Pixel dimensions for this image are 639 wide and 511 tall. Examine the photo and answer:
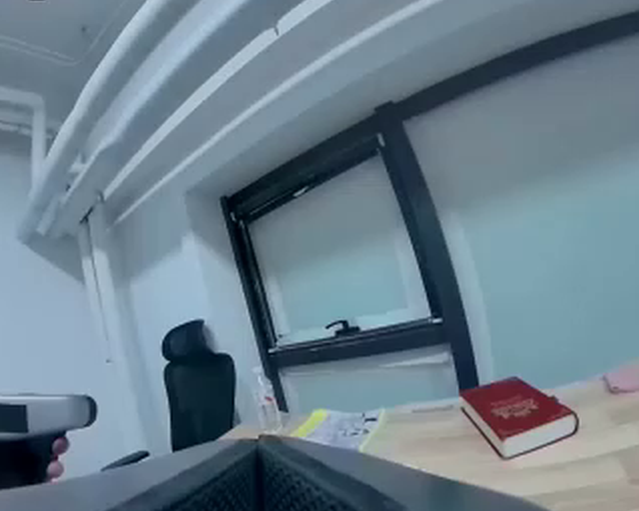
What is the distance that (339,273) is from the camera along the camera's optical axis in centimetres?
141.8

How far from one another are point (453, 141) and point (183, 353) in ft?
4.977

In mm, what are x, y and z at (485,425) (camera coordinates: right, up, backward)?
(381, -362, -582)

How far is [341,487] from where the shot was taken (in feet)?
0.210

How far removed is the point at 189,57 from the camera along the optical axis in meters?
0.862

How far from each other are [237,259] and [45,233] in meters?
1.352

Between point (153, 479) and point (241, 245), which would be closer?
point (153, 479)

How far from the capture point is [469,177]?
3.868 ft

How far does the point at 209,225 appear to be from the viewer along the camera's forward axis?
4.868 ft

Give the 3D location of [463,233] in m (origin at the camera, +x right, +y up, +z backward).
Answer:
(0.580, 0.094, -1.194)

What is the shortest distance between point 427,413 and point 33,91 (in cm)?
287.2

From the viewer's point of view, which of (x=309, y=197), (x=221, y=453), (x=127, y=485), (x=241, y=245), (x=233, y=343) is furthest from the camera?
(x=241, y=245)

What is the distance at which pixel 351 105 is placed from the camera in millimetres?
1162

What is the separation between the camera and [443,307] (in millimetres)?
1117

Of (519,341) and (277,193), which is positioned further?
(277,193)

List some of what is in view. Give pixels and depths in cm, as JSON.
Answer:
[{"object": "book", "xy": [515, 413], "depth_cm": 57.1}]

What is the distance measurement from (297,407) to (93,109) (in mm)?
1677

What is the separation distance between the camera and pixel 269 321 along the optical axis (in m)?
1.536
